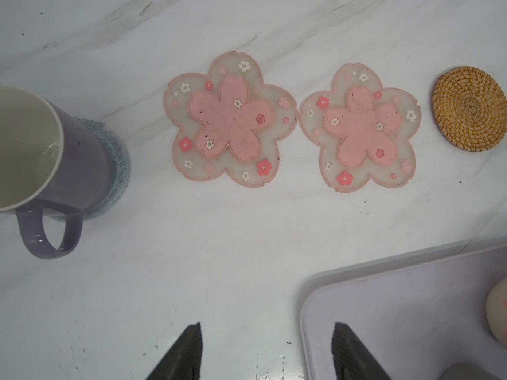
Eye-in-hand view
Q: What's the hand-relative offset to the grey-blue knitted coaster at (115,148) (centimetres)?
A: 16.7 centimeters to the left, 1.4 centimeters up and 20.1 centimeters forward
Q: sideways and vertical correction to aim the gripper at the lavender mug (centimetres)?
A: 23.2 centimeters to the left and 1.9 centimeters up
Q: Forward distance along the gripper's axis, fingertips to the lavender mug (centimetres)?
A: ~15.4 centimeters
